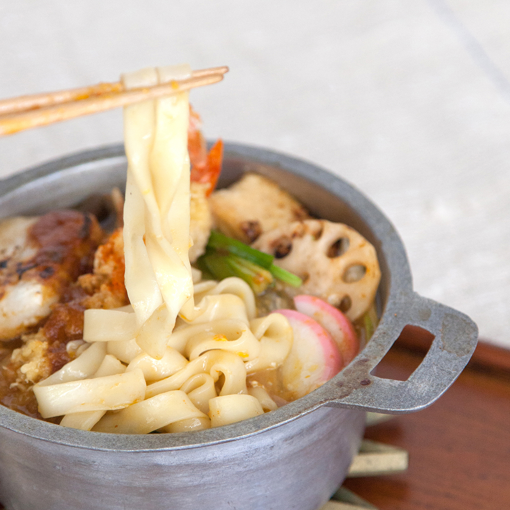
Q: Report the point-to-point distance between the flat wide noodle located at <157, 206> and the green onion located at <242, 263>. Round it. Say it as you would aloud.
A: eight centimetres
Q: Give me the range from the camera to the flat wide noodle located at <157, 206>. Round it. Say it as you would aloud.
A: thirty-two centimetres
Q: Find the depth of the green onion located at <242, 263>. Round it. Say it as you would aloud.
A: thirty-nine centimetres
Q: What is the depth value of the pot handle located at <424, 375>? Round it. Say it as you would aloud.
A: thirty-one centimetres
